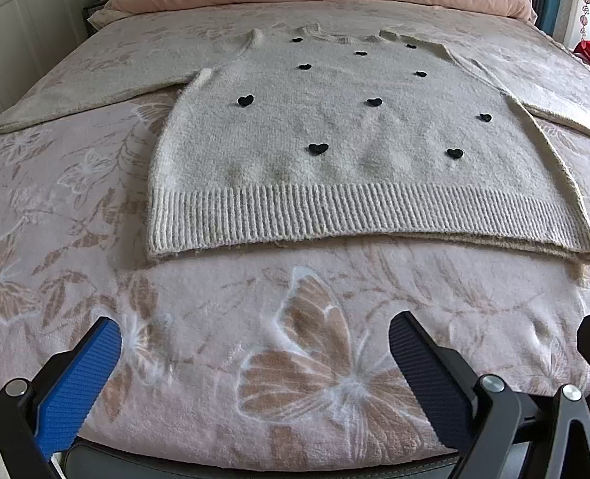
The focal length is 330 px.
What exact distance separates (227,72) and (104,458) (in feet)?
1.57

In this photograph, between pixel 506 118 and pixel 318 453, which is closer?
pixel 318 453

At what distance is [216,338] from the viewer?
208 mm

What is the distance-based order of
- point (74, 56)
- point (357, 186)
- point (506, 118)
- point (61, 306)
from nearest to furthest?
point (61, 306) < point (357, 186) < point (506, 118) < point (74, 56)

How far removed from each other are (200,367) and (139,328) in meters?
0.05

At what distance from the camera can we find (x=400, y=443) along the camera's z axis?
181mm

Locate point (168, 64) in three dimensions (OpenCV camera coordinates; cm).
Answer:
(-21.1, -30.3, 48.3)

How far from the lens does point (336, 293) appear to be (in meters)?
0.23

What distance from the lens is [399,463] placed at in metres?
0.19

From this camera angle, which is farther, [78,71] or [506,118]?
[78,71]

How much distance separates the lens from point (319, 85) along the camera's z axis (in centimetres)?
40.6

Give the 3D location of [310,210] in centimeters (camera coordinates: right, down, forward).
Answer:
(1.3, -2.3, 26.7)

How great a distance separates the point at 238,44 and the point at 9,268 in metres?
0.53

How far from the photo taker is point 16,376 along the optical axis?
16.9 cm

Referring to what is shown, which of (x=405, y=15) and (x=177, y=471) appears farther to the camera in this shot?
(x=405, y=15)

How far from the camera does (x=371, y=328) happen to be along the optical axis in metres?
0.21

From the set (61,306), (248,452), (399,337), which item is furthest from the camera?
(61,306)

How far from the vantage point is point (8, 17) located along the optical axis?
2.359ft

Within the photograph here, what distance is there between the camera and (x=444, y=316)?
219 mm

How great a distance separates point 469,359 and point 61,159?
46.4cm

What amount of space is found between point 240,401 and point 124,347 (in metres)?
0.09

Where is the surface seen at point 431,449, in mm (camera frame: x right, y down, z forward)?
(99, 145, 181)
